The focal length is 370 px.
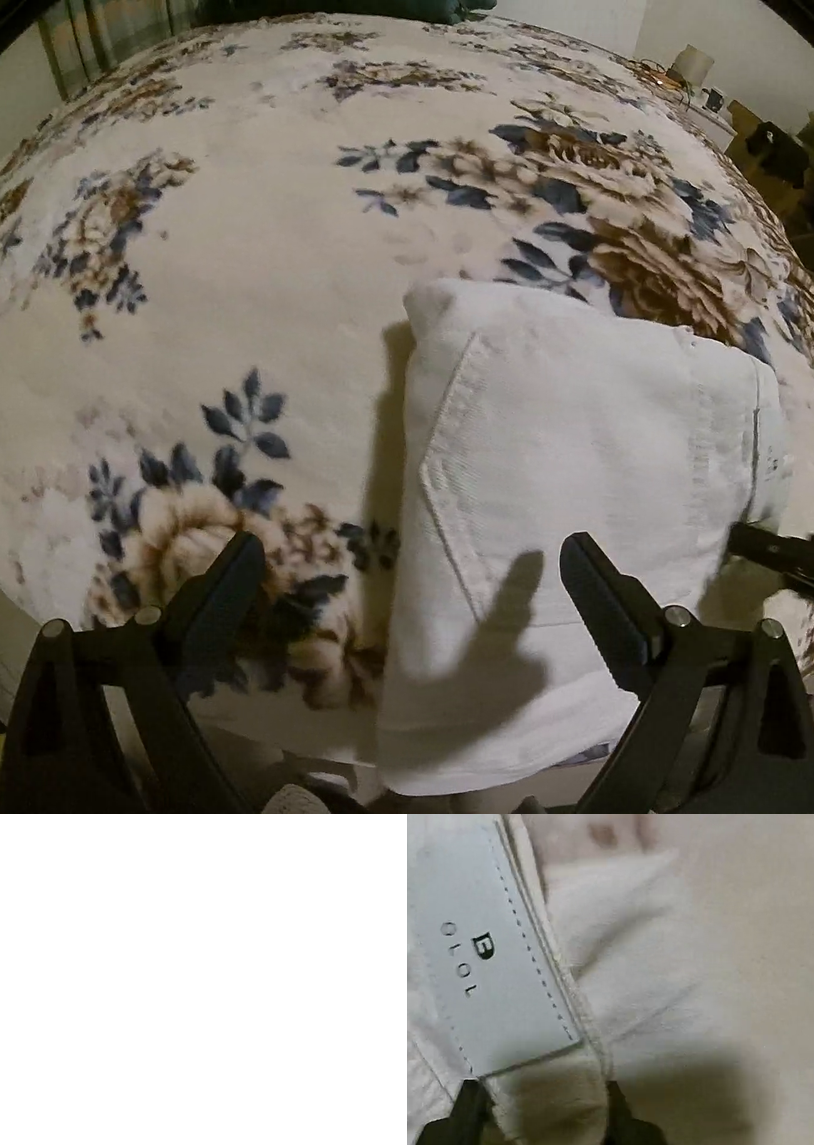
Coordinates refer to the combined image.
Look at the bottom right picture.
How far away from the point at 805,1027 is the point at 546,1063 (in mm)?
81

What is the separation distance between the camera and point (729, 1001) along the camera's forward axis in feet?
0.358

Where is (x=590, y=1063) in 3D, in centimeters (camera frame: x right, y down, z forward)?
(-0.6, 2.5, 10.6)

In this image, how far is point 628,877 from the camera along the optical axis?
4.43 inches

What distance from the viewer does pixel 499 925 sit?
0.107 metres

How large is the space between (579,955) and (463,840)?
59 millimetres

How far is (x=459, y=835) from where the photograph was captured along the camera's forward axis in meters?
0.116

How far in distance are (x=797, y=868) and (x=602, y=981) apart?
2.96 inches

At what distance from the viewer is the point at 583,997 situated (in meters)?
0.113

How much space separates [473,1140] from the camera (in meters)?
0.084

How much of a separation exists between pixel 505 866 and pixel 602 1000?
0.052 m

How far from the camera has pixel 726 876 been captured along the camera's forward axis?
111mm

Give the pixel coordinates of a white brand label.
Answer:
(497, 948)

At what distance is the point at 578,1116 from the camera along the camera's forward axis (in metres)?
0.105

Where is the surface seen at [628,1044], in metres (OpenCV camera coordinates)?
(0.006, 0.020, 0.114)
